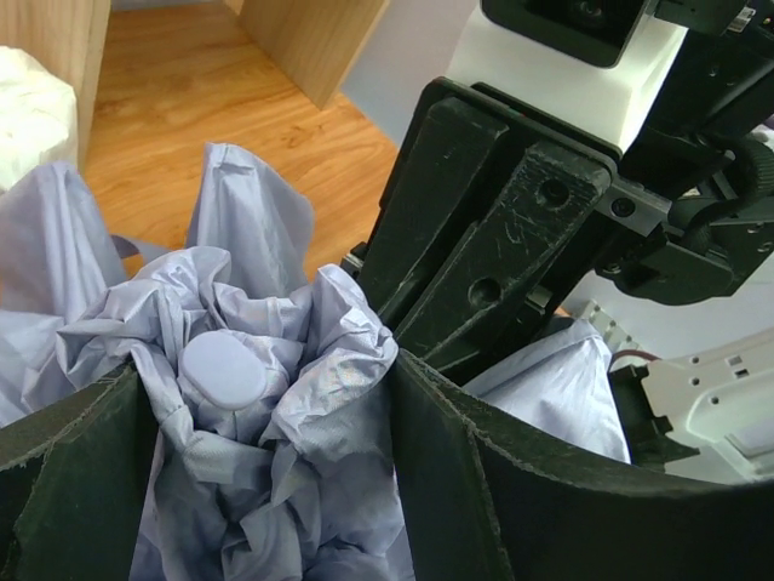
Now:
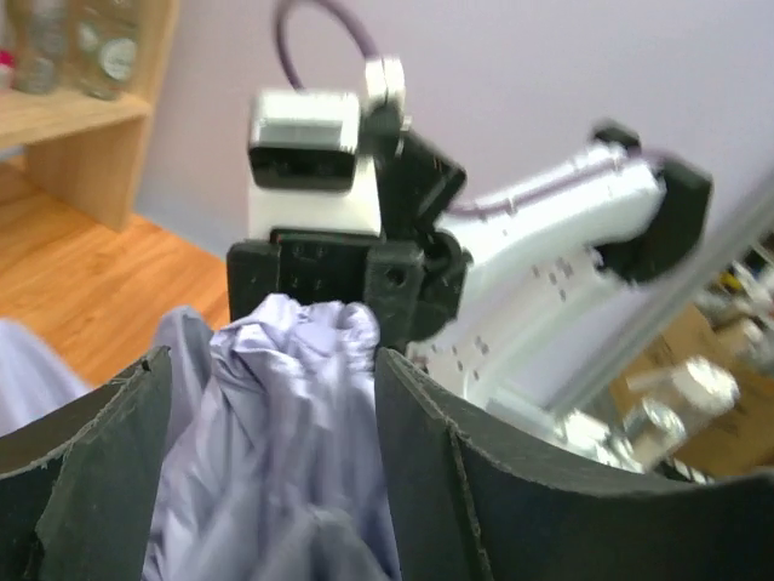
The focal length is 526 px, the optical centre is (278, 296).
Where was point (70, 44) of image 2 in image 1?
out of view
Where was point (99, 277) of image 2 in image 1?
[291, 152]
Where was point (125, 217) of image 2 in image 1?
[331, 94]
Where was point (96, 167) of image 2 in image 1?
[319, 28]
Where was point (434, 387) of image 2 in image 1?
on the gripper
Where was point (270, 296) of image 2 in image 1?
moved
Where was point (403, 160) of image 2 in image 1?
moved
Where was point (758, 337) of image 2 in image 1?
out of view
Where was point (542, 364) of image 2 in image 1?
[770, 407]
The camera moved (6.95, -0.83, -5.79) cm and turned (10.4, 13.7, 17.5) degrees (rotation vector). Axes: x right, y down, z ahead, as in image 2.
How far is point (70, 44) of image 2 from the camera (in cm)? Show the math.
Match in image 1: out of view, so can't triangulate
Depth ~ 63.2 cm
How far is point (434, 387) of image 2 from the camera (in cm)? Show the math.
Match in image 1: it moves with the camera, so can't triangulate
Depth ~ 11.3 cm
